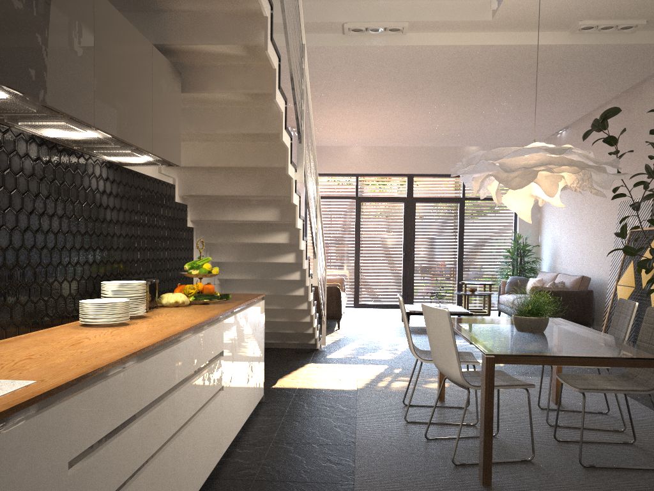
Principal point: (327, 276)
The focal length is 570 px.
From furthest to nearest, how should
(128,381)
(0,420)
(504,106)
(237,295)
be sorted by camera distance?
(504,106), (237,295), (128,381), (0,420)

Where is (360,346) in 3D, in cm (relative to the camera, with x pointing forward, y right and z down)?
(737, 44, 91)

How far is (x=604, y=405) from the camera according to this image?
467 cm

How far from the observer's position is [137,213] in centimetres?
347

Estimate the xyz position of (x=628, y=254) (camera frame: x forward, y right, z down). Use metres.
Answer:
(6.66, 3.56, -0.27)

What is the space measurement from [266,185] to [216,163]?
17.0 inches

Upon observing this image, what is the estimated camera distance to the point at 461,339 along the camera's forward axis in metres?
8.14

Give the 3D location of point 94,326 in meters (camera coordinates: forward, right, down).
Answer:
(2.59, -1.06, 0.23)

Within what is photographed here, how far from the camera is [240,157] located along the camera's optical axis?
12.7 feet

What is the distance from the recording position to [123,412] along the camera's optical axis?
1.88 metres

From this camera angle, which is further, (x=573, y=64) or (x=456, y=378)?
(x=573, y=64)

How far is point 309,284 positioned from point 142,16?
3.00 metres

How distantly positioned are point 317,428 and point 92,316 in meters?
1.96

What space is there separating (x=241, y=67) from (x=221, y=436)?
2.12 metres

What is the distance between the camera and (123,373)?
1878mm

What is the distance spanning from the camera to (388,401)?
184 inches

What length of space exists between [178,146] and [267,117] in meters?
0.66

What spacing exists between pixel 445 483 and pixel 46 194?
2444 millimetres

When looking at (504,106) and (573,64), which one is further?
(504,106)

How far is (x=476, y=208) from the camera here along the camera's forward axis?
479 inches

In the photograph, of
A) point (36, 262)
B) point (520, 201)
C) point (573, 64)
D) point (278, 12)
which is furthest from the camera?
point (573, 64)

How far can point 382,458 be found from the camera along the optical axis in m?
3.39

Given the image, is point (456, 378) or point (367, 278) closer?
point (456, 378)
